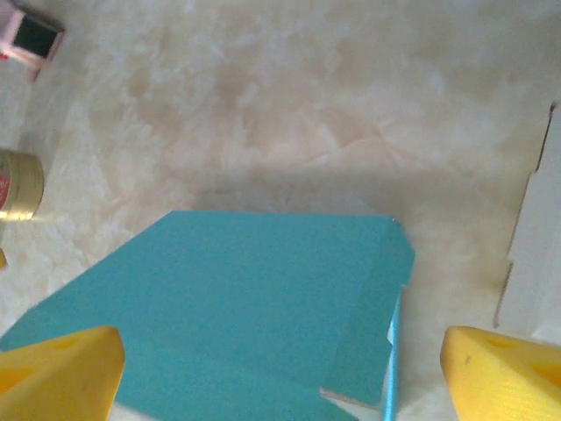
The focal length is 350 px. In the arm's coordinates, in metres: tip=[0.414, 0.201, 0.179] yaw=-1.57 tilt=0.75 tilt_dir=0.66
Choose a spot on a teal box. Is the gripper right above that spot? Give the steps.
Teal box: at (250, 316)
Spot straight below the gripper: (359, 309)
Error right in the image ≈ -0.048 m
Error up in the image ≈ -0.005 m
Image right, in the arm's axes = (cos(yaw), sin(yaw)) = (cos(-1.57), sin(-1.57)) = (0.001, -1.000)
Image up, in the arm's axes = (-sin(yaw), cos(yaw)) = (1.000, 0.001)
Move = error right × image right + error up × image up = -0.048 × (0.001, -1.000) + (-0.005) × (1.000, 0.001) = (-0.005, 0.048) m
Goal = tip + move = (0.414, 0.201) + (-0.005, 0.048) = (0.409, 0.249) m
Distance to move = √((-0.005)² + 0.048²) = 0.048 m
Lined up (within 0.02 m)? 0.048 ≥ 0.02, so no
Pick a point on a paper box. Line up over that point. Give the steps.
Paper box: at (529, 311)
Spot straight below the gripper: (359, 309)
Error right in the image ≈ 0.073 m
Error up in the image ≈ -0.010 m
Image right, in the arm's axes = (cos(yaw), sin(yaw)) = (cos(-1.57), sin(-1.57)) = (0.001, -1.000)
Image up, in the arm's axes = (-sin(yaw), cos(yaw)) = (1.000, 0.001)
Move = error right × image right + error up × image up = 0.073 × (0.001, -1.000) + (-0.010) × (1.000, 0.001) = (-0.010, -0.073) m
Goal = tip + move = (0.414, 0.201) + (-0.010, -0.073) = (0.404, 0.128) m
Distance to move = √((-0.010)² + (-0.073)²) = 0.074 m
Lined up already (within 0.02 m)? 0.074 ≥ 0.02, so no
